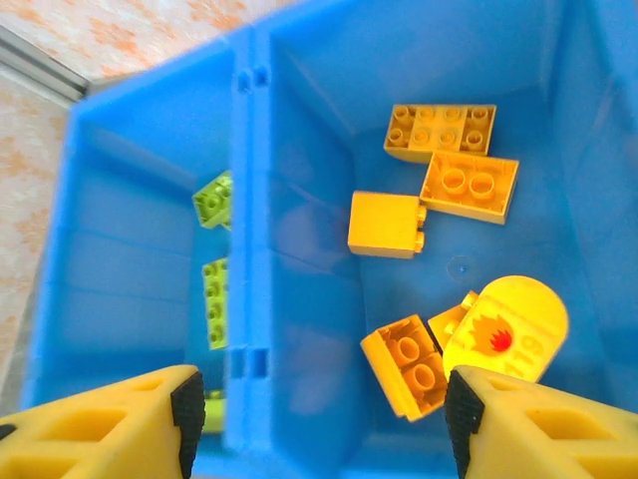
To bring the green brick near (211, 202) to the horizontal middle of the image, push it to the right.
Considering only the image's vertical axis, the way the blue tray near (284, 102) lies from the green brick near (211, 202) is up.
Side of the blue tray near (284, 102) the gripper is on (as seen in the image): right
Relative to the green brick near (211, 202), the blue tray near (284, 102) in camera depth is closer.
